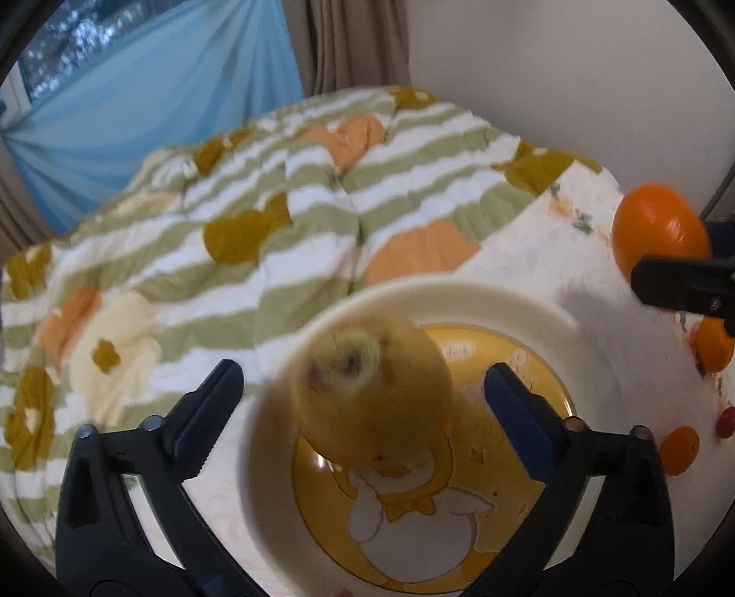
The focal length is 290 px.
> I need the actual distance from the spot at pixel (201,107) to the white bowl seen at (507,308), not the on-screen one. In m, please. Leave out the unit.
1.278
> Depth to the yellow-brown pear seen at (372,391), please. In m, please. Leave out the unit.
0.093
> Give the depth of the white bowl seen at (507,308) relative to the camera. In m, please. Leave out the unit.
0.150
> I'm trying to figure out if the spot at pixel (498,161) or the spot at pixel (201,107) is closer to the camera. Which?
spot at pixel (498,161)
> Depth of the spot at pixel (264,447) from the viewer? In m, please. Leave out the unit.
0.121
